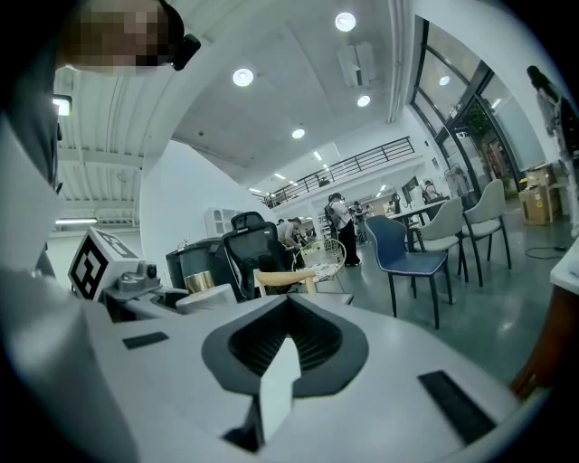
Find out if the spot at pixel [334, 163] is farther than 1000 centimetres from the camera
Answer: no
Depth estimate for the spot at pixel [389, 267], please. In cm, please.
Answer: about 84.7 centimetres
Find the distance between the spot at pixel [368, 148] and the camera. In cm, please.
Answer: about 485.7 centimetres
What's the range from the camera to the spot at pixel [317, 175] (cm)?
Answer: about 599.7 centimetres
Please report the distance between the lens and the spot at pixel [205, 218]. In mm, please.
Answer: about 2695 millimetres
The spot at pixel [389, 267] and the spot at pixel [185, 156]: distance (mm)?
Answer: about 3929 millimetres
